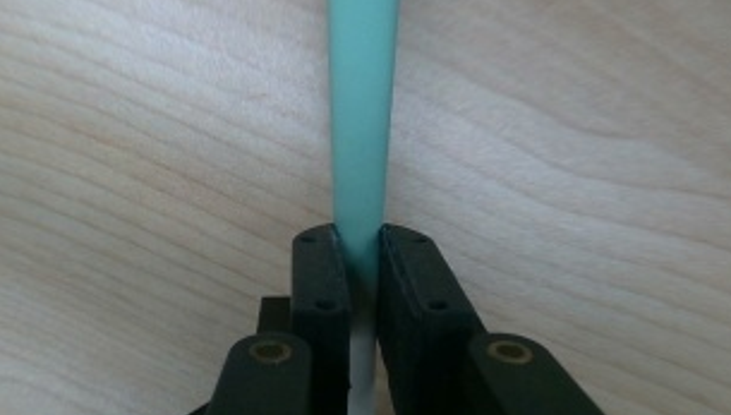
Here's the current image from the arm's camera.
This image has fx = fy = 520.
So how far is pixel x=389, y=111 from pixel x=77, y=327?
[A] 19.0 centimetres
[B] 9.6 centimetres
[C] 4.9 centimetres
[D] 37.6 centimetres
B
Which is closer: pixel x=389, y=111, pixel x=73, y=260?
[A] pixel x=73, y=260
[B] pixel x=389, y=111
B
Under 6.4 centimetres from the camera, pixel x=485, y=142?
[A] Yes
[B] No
B
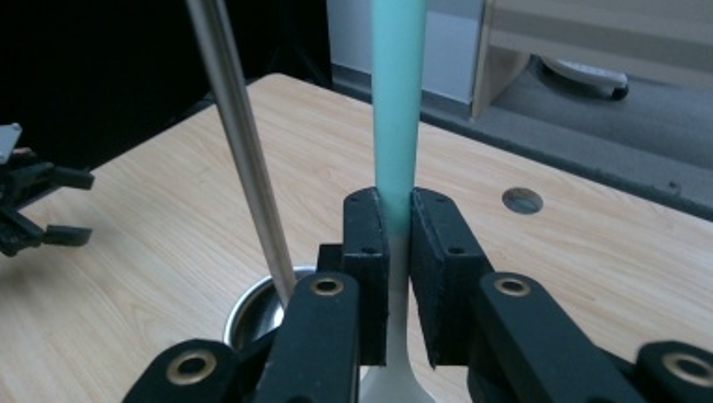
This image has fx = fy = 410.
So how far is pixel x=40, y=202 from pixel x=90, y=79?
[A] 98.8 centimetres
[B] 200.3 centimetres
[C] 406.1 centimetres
A
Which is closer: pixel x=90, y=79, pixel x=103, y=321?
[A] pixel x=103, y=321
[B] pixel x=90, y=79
A
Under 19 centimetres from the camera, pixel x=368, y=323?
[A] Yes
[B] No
A
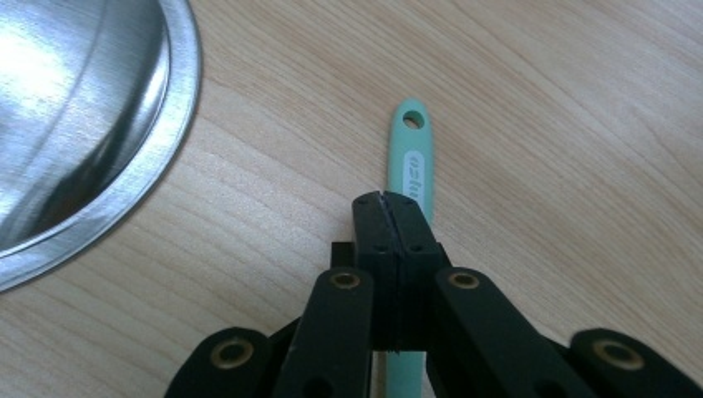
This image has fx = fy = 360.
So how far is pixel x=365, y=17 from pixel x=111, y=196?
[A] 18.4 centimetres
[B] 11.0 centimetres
B
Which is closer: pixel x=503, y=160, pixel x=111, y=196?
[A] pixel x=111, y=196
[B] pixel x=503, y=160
A
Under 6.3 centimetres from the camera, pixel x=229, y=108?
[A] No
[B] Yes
A
